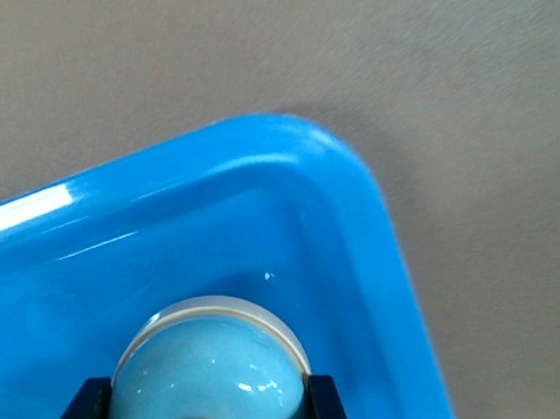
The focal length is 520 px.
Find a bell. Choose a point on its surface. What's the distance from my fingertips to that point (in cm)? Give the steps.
Where the fingertips would meet: pixel (208, 398), depth: about 16.4 cm
Bell: pixel (202, 410), depth: about 12.9 cm
Forward = object depth - fingertip depth = 12.9 - 16.4 = -3.5 cm
Right of the fingertips: about 0.1 cm
Down from the fingertips: about -1.0 cm
Total distance = sqrt(forward^2 + right^2 + down^2) = sqrt((-3.5)^2 + 0.1^2 + (-1.0)^2) = 3.6 cm
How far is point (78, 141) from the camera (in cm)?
18.3
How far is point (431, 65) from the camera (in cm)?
17.1
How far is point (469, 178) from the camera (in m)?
0.17
